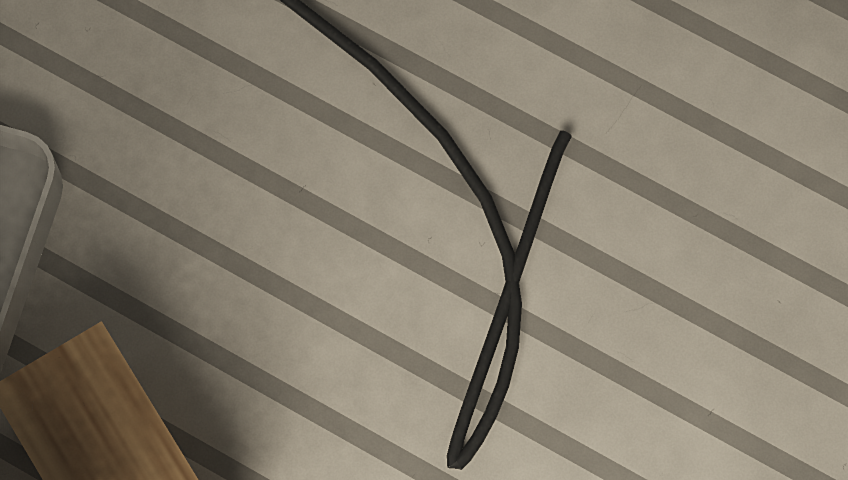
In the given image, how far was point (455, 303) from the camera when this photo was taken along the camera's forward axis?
39.03 inches

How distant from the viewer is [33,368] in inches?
36.23

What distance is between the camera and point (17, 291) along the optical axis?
0.974m

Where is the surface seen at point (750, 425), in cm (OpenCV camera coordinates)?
(12.8, 7.3, 97.7)

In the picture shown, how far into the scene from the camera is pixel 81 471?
90.9cm

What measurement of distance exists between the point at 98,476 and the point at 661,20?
0.303 metres

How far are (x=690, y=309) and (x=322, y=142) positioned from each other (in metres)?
0.163

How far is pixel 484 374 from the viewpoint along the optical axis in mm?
978

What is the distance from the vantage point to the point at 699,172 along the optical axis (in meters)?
1.008

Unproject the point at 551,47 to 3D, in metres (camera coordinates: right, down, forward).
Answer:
(0.052, -0.079, 1.024)

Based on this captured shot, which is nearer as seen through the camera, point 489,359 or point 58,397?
point 58,397

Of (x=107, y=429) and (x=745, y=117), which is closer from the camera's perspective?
(x=107, y=429)

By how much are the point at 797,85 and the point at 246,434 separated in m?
0.265

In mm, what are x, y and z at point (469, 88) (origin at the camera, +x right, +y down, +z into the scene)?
(19, -62, 1018)

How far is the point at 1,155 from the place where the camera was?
100.7cm

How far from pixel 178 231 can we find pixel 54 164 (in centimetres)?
5.6

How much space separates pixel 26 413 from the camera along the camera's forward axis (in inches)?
36.03

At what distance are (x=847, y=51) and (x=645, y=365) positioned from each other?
15.8cm

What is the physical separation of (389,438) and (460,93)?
146 millimetres

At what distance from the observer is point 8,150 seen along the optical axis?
1007 mm

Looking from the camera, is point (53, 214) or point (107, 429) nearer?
point (107, 429)
